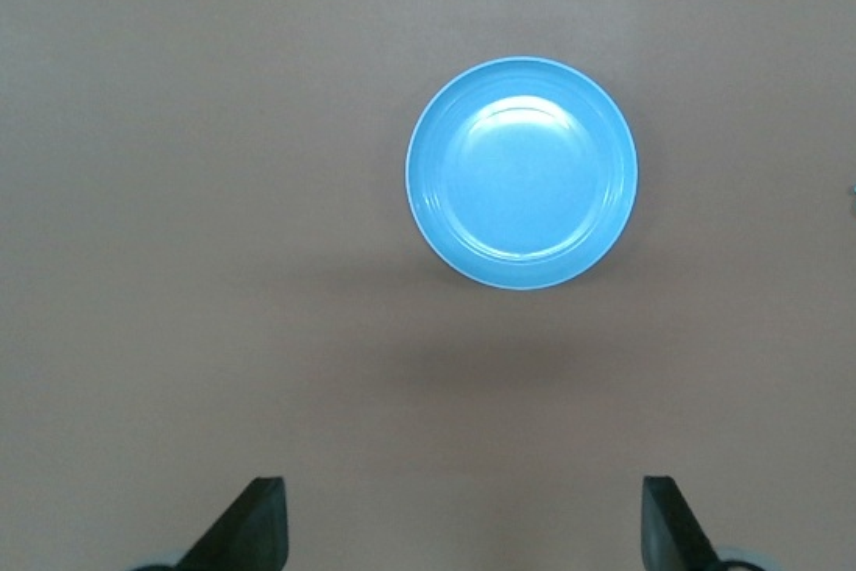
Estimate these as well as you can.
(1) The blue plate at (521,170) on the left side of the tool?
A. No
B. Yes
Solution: A
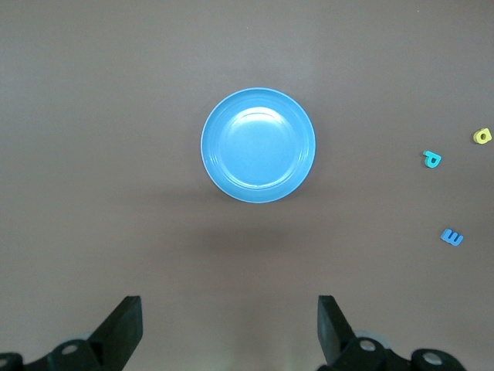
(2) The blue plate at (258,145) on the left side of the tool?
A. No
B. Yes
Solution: A
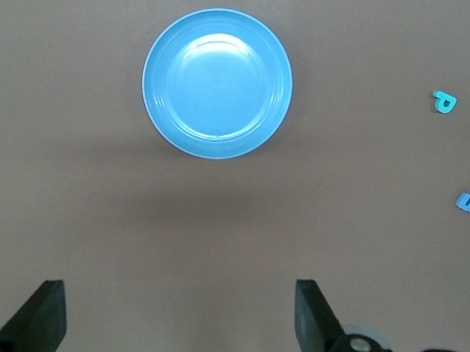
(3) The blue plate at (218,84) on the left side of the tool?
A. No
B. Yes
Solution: A
